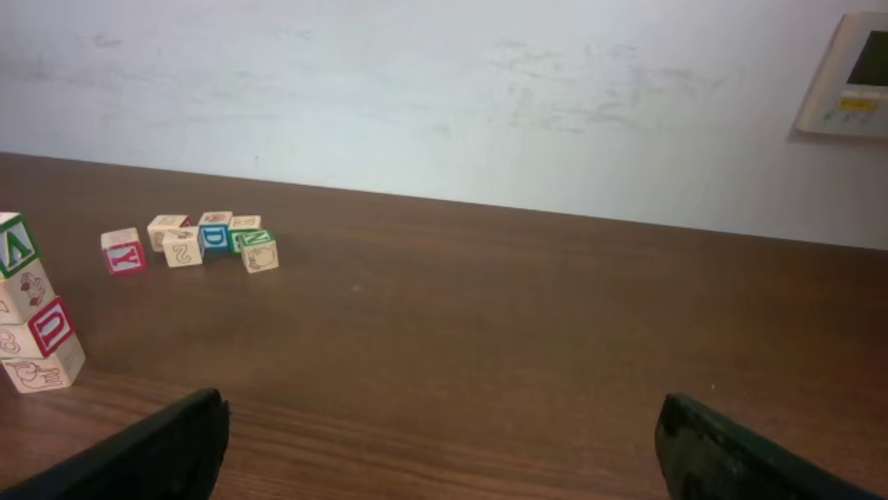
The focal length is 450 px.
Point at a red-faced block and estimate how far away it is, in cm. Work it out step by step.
Position in the image: (121, 245)
Edge pixels: (118, 231), (128, 273)
Size in pixels = sqrt((128 - 118)**2 + (273 - 231)**2) = 43 px
True size ~ 4.1 cm
Depth = focal length * true size / size in pixels = 450 * 4.1 / 43 = 42.9 cm
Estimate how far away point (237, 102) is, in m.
0.607
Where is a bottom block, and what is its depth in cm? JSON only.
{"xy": [47, 374], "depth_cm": 30.1}
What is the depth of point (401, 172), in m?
0.627
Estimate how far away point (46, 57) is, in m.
0.611
